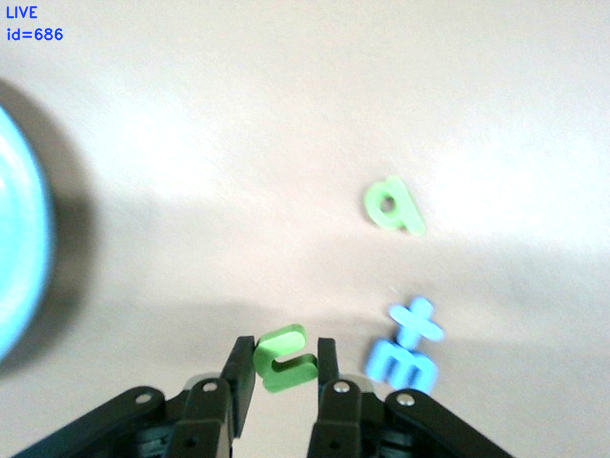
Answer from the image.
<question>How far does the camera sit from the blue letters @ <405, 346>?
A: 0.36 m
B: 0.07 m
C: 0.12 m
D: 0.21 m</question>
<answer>D</answer>
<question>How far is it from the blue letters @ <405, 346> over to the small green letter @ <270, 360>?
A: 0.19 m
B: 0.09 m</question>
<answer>B</answer>
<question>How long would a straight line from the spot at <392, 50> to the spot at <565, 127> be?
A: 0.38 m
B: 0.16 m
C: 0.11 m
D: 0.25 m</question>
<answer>C</answer>
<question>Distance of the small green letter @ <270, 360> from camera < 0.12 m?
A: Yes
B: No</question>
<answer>B</answer>
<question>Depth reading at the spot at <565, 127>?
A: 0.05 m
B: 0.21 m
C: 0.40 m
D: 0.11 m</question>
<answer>B</answer>
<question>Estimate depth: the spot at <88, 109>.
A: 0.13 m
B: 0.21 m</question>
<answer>B</answer>
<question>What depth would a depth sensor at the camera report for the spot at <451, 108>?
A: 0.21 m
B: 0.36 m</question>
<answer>A</answer>
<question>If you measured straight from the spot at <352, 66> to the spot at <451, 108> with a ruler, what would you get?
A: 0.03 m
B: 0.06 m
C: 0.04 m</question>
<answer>B</answer>
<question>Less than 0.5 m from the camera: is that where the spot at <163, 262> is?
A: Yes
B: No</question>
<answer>A</answer>
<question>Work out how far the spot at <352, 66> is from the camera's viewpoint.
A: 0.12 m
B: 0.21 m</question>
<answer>B</answer>
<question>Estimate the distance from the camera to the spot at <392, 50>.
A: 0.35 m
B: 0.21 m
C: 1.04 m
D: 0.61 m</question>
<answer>B</answer>
